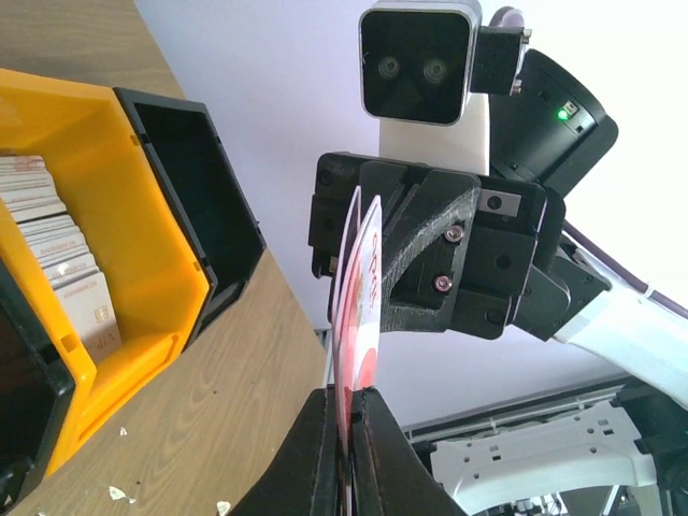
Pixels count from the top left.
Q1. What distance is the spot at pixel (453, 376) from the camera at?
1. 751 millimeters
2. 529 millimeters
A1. 1. 751 millimeters

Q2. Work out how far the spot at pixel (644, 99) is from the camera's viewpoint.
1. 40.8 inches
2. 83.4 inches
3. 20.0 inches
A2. 3. 20.0 inches

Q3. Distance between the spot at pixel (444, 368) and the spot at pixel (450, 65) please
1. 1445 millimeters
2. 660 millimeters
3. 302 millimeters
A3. 2. 660 millimeters

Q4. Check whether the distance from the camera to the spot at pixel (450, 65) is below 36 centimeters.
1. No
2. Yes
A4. 2. Yes

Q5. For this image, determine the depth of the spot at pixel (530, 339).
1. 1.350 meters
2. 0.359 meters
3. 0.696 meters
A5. 3. 0.696 meters

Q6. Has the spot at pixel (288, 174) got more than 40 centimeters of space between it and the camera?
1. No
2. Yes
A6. 2. Yes

